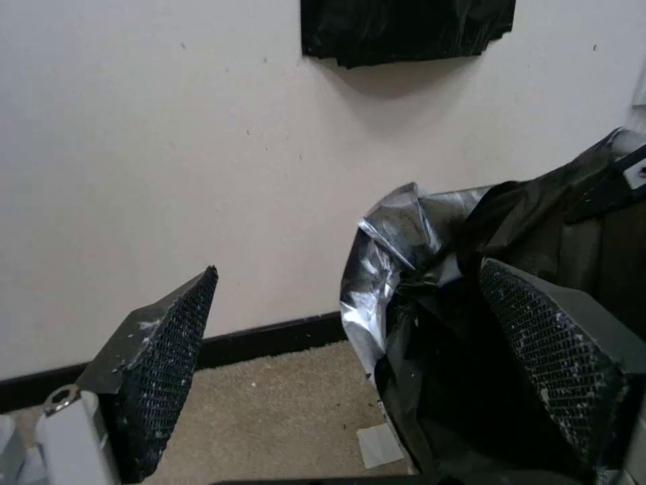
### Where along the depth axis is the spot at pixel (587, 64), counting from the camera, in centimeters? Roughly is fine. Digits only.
53

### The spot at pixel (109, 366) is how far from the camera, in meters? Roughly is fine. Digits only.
0.08

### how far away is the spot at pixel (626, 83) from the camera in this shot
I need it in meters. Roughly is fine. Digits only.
0.55

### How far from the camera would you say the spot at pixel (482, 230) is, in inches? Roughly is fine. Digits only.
10

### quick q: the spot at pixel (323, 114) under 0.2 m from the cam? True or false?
false

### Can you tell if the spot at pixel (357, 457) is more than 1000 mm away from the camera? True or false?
false

